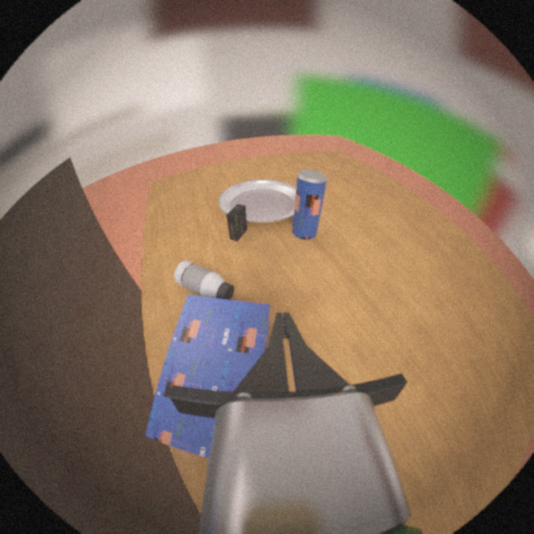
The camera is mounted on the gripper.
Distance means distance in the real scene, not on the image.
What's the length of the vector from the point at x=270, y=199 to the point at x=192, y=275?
12.3 inches.
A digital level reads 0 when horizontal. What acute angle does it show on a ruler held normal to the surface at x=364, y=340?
90°.
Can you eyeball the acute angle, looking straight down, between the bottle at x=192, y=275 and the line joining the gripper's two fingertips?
27°.
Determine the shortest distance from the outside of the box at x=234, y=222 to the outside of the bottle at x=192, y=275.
4.0 inches.
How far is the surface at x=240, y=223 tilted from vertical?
0°.
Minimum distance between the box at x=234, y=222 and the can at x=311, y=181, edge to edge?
3.7 inches.
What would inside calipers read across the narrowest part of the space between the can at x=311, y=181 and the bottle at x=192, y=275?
6.9 inches.
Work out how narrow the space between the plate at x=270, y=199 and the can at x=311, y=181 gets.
0.6 inches.
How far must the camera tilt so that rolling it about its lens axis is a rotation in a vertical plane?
48°.
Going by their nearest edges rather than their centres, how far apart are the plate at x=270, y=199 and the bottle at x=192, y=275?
5.9 inches.
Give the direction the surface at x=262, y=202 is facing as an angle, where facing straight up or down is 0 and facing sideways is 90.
0°.
